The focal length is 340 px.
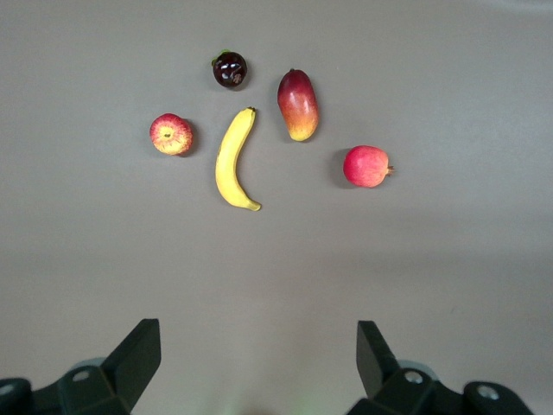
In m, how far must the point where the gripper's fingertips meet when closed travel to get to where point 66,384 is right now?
0.08

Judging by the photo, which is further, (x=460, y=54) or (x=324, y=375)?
(x=324, y=375)

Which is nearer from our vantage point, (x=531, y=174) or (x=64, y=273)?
(x=531, y=174)

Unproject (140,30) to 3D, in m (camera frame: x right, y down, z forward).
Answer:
(-0.261, -0.339, 0.624)

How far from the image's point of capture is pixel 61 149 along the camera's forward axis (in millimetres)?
662

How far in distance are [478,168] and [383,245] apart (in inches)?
8.94

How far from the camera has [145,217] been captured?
0.67 m

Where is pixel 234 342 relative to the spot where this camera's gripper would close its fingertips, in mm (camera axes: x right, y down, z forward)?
(-83, 213, 534)

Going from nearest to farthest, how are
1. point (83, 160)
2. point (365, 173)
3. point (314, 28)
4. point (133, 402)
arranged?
1. point (133, 402)
2. point (365, 173)
3. point (314, 28)
4. point (83, 160)

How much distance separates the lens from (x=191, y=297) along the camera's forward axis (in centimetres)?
69.0

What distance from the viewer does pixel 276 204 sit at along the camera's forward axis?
65.5 centimetres

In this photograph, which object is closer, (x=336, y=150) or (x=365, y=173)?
(x=365, y=173)

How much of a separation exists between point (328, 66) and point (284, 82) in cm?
10.0

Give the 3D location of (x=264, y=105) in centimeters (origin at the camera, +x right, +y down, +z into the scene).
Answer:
(-2.7, -20.0, 63.1)

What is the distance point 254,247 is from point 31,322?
0.52 meters

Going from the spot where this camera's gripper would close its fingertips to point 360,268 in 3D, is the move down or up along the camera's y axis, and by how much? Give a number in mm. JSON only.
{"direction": "down", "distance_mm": 51}

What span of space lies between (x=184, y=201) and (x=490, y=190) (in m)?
0.59

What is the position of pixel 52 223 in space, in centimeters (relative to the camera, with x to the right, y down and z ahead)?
(-46.7, 2.5, 68.4)

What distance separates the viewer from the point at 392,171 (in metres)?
0.61

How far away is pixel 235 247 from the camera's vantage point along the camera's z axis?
671 mm

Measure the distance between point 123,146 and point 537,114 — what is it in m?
0.78

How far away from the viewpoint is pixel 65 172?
0.67m

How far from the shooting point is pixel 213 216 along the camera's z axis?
26.18 inches

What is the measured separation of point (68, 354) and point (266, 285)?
463mm

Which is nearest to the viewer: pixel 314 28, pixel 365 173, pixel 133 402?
pixel 133 402

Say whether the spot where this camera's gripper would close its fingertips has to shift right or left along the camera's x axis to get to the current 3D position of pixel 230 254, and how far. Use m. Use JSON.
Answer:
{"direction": "left", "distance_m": 0.088}

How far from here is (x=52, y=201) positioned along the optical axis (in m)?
0.68
